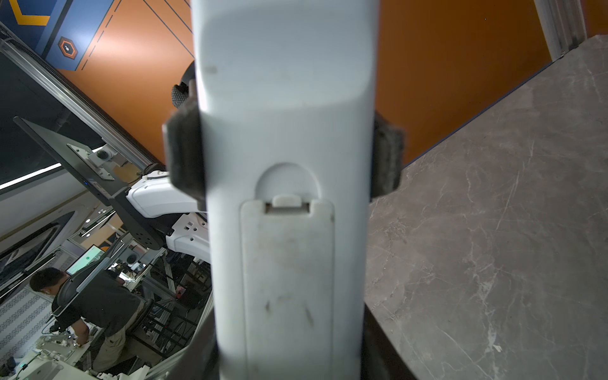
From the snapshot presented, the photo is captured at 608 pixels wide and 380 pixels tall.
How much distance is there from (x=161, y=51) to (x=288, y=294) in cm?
72.2

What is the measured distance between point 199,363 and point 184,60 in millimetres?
686

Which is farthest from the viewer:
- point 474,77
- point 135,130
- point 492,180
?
point 135,130

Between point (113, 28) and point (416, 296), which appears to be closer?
point (416, 296)

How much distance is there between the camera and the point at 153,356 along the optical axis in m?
2.28

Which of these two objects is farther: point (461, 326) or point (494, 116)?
point (494, 116)

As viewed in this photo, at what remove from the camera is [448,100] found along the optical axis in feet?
1.90

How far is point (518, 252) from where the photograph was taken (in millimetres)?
291

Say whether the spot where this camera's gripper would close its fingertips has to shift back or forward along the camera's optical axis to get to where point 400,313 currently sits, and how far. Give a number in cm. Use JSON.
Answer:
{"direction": "forward", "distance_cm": 24.6}

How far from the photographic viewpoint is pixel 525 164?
0.36 m

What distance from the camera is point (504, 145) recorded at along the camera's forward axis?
41.6cm

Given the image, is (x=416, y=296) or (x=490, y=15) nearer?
(x=416, y=296)

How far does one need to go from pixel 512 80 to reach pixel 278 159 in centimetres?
79.6

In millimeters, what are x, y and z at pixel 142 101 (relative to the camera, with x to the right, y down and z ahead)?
(-455, -228, 631)

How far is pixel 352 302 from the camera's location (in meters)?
0.06

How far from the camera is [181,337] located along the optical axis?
8.608 feet

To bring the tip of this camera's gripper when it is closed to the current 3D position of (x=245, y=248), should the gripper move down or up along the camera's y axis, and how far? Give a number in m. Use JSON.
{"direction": "up", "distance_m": 0.034}

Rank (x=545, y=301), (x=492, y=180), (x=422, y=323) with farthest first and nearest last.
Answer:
(x=492, y=180)
(x=422, y=323)
(x=545, y=301)

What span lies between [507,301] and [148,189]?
50.9cm

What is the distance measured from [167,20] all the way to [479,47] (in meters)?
0.78

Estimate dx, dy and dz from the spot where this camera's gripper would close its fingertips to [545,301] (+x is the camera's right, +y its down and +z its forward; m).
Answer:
(0.287, 0.076, 0.151)

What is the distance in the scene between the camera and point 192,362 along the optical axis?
64mm

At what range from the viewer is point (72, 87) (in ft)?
2.03

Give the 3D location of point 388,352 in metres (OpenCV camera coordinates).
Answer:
(0.028, 0.049, 0.066)

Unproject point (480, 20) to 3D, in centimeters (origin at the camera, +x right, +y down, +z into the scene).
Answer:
(43.6, -36.3, 50.5)

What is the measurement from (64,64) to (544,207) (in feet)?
3.62

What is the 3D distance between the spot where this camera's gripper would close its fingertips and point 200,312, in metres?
3.52
